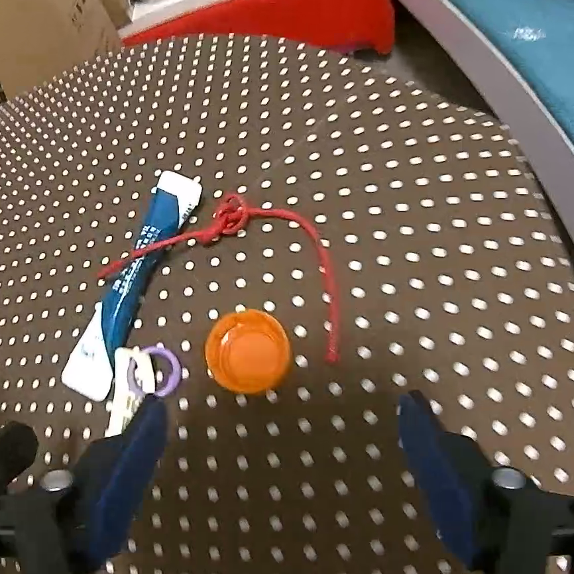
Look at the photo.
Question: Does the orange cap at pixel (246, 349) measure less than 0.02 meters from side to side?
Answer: no

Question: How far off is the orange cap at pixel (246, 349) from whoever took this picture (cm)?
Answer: Roughly 14.7 centimeters.

